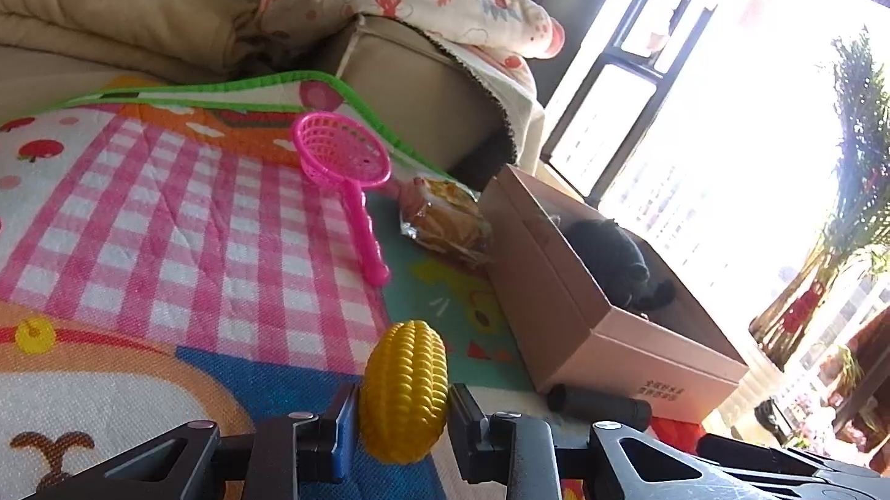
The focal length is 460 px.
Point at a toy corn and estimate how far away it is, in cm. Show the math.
Location: (403, 393)
Edge pixels: (359, 392), (448, 392)
Span in the image = 448 − 359 = 89 px
Physical span ≈ 2.7 cm
Depth = focal length × physical span / span in the image = 460 × 2.7 / 89 = 14.0 cm
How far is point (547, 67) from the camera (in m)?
1.031
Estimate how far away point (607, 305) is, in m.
0.228
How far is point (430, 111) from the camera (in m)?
0.473
